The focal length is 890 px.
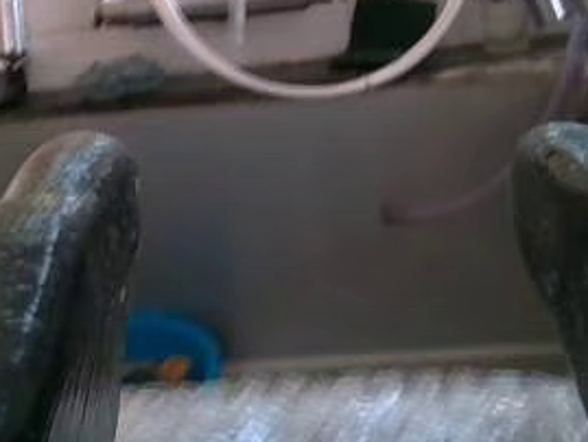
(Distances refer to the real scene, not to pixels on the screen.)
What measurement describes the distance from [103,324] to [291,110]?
570 millimetres

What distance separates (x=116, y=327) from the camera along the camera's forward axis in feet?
0.292

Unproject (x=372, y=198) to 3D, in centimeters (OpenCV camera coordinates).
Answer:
(5.7, -1.8, 66.5)

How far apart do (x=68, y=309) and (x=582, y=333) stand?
0.052 meters

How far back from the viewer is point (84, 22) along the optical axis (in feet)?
2.243

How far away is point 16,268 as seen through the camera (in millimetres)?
68

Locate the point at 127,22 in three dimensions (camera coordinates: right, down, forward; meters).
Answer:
(-0.126, -0.149, 0.642)

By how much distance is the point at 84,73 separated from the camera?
0.685m

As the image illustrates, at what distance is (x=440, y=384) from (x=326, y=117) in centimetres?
42.4

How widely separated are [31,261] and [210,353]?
0.598 meters

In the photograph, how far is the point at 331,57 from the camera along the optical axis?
67.6 cm

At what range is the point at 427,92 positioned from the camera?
24.81 inches

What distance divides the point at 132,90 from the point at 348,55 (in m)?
0.168

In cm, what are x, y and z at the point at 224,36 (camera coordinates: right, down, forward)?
(-5.2, -13.6, 63.4)

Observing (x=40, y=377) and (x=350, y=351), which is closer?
(x=40, y=377)

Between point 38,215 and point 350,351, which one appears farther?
point 350,351

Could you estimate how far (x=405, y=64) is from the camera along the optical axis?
0.623 metres

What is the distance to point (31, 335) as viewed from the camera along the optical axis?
0.206ft

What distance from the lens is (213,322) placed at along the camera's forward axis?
717 mm

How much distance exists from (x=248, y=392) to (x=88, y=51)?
1.672ft
